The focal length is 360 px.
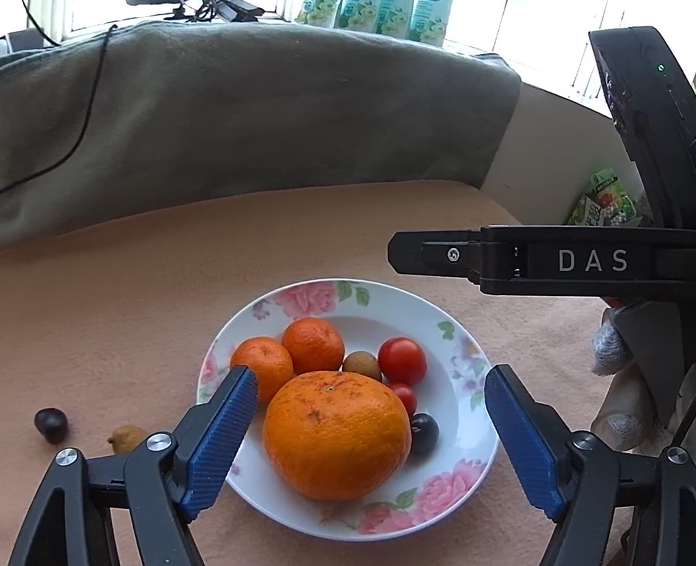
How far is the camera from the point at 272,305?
24.1 centimetres

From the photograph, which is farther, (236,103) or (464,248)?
(236,103)

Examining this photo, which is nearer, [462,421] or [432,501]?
[432,501]

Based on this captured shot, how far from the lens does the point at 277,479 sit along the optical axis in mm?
161

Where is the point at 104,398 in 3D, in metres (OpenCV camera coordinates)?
(-0.165, 0.078, 0.188)

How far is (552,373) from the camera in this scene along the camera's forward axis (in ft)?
0.83

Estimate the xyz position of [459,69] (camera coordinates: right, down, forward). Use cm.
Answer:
(12.8, -25.3, 35.0)

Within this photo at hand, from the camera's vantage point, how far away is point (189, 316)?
0.831 ft

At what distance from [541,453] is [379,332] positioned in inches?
7.33

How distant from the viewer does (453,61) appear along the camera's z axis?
1.125 ft

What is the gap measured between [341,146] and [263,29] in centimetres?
15.6

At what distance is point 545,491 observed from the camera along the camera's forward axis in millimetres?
62

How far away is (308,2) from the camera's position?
0.39m

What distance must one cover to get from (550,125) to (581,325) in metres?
0.37

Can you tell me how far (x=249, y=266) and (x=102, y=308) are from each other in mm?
137

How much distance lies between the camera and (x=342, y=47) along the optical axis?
11.32 inches

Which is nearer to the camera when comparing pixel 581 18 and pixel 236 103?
pixel 236 103

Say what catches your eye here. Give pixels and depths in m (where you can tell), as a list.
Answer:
- dark plum (424, 431): 0.189 m
- white floral plate (460, 387): 0.215 m
- black cable (32, 177)
- grey blanket (205, 122): 0.275 m
- tan longan (361, 366)
